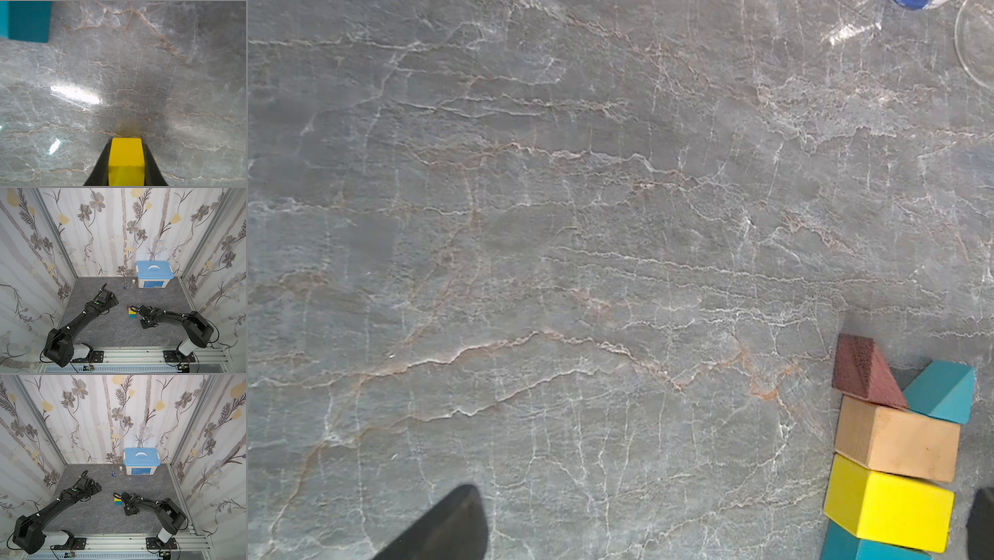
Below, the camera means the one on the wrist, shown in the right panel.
Looking at this photo, what's the depth of the tan bar at [898, 444] in centimeters? No need to be exact. Answer in JSON.
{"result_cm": 24}

How far is the point at [662, 202] from me, looking through this camera in centimeters? No need to be exact. Answer in JSON.
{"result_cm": 24}

Camera-to-maroon triangle at [862, 375] range in centimeters? No need to be exact. Answer in JSON.
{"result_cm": 24}

From where this photo was taken, how far away is the point at [552, 506] in centimeters? No need to be exact. Answer in JSON.
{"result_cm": 23}

what is distance of the point at [978, 375] to the camera
Measure in centimeters. No need to be exact. Answer in JSON.
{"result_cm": 29}

What's the depth to the point at [900, 152] in centimeters? No need to be exact. Answer in JSON.
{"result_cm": 27}

Which one is more distant from the lens: the point at [813, 321] or the point at [318, 148]? Answer in JSON.
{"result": "point at [813, 321]"}

What's the camera depth reading for the point at [293, 114] in centimeters? No need to be exact. Answer in JSON.
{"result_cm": 21}

